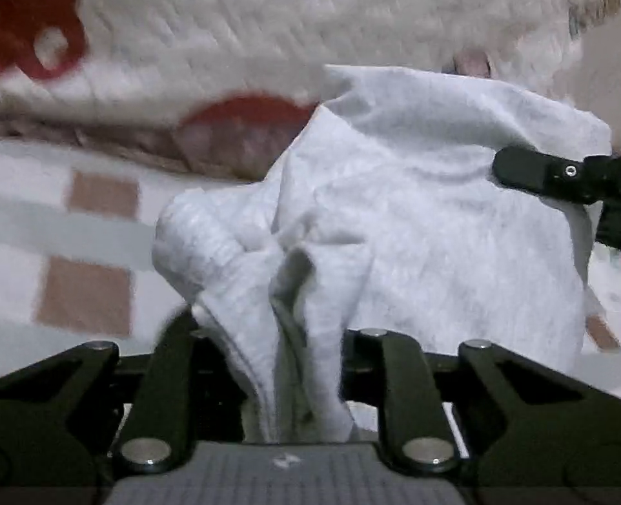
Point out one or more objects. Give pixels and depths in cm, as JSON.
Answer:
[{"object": "bed", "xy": [8, 239], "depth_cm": 35.1}]

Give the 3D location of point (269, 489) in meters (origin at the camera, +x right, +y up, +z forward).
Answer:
(-0.005, -0.029, 0.054)

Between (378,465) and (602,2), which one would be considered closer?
(378,465)

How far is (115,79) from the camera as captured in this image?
1.410 feet

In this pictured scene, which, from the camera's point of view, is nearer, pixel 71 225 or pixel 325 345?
pixel 325 345

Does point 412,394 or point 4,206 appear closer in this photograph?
point 412,394

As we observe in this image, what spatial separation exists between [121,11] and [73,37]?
0.055 meters

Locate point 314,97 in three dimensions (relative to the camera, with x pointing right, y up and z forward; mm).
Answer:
(5, 160, 481)

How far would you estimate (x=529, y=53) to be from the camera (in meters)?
0.493

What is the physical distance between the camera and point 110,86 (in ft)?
1.416

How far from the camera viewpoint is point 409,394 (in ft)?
0.261

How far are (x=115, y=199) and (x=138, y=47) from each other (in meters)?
0.154

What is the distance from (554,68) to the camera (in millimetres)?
509

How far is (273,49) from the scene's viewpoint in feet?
1.458

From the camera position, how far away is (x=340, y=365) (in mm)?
113

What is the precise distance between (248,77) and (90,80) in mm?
162

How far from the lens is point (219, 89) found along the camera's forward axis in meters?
0.458

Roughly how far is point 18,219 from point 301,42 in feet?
1.049
